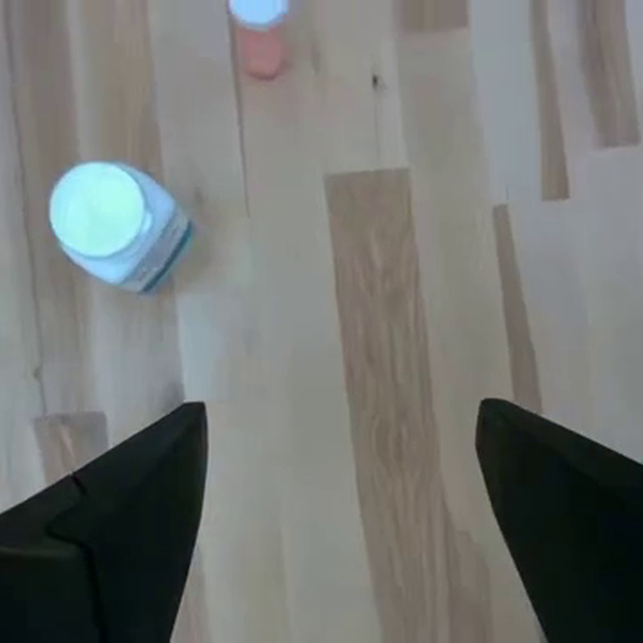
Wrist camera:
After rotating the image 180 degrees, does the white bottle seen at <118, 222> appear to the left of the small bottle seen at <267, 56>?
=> no
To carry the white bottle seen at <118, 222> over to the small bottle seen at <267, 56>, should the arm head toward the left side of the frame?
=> no
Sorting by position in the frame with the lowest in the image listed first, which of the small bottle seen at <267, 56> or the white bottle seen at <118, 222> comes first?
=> the white bottle
